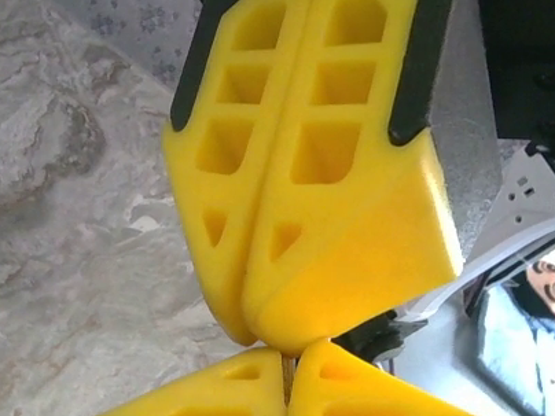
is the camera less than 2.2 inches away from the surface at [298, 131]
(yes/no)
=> no
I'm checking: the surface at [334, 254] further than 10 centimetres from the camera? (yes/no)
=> no
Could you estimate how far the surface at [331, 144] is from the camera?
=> 8.5 centimetres
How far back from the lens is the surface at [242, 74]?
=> 9.7 centimetres
